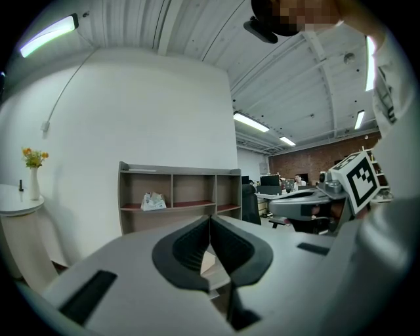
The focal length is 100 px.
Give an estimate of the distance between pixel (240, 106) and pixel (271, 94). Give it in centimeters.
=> around 73.4 centimeters
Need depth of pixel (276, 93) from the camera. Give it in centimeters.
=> around 153.4 centimeters
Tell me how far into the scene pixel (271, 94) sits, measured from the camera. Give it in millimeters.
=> around 1586 millimeters
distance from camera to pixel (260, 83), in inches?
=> around 54.5 inches
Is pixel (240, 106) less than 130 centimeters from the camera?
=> nope
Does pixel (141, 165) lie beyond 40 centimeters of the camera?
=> yep
